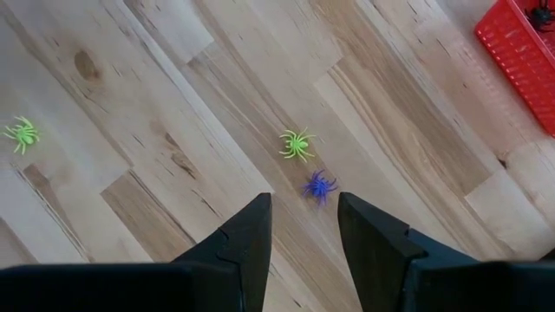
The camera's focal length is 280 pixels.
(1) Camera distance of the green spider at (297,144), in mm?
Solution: Its depth is about 260 mm.
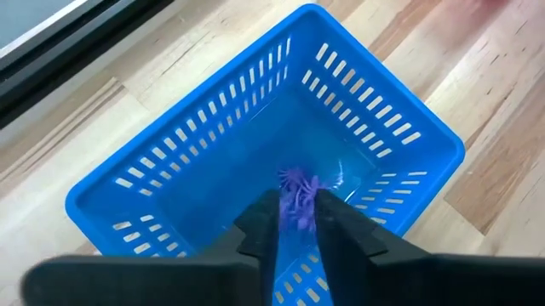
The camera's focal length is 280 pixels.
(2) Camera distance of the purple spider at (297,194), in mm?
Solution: Its depth is about 175 mm.
